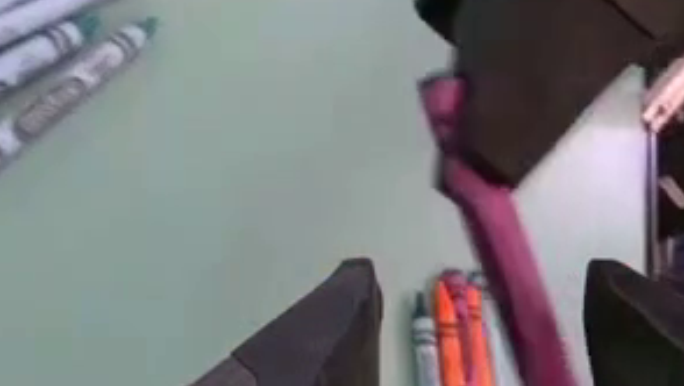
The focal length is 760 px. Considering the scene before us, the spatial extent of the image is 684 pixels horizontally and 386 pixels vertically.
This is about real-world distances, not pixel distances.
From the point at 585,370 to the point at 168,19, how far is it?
0.884 feet

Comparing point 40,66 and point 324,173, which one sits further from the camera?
point 324,173

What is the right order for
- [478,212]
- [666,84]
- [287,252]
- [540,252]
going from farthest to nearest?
1. [666,84]
2. [540,252]
3. [287,252]
4. [478,212]

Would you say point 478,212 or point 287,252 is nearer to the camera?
point 478,212

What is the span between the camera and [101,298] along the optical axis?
220mm

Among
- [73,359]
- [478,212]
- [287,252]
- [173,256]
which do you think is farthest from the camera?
[287,252]

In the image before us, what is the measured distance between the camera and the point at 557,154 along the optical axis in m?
0.459

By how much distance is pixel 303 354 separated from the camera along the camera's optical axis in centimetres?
7.8

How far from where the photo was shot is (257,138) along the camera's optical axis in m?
0.284

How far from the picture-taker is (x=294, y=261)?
10.83 inches

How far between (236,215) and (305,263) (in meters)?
0.033

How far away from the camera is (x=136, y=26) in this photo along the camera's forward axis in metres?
0.260

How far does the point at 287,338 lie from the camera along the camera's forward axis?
0.269ft

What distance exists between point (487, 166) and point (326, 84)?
18.6 cm

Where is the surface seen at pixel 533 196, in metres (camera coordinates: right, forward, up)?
(0.109, 0.420, -0.002)

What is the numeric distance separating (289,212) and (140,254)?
65mm

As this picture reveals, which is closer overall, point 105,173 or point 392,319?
point 105,173

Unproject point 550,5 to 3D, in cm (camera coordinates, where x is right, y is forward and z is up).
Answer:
(4.1, 14.3, 3.7)

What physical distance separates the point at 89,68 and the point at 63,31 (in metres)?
0.013

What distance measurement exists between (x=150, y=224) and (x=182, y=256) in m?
0.014

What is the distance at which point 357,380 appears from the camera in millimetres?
85

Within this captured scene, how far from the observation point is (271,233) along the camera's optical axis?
10.73 inches

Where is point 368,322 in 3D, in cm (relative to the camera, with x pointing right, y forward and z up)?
(0.3, 9.0, -1.5)
